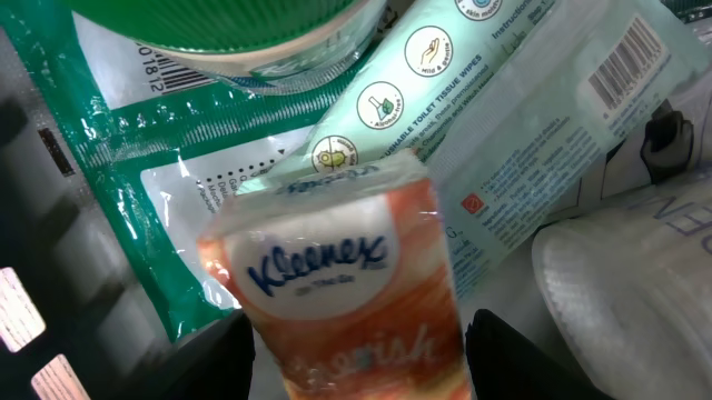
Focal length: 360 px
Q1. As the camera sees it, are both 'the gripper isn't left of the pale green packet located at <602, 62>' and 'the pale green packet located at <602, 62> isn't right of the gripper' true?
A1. no

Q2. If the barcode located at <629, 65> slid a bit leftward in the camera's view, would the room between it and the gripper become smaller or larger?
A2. smaller

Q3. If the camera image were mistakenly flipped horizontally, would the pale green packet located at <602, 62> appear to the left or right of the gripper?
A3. left

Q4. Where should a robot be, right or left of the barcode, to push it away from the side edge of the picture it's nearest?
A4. right

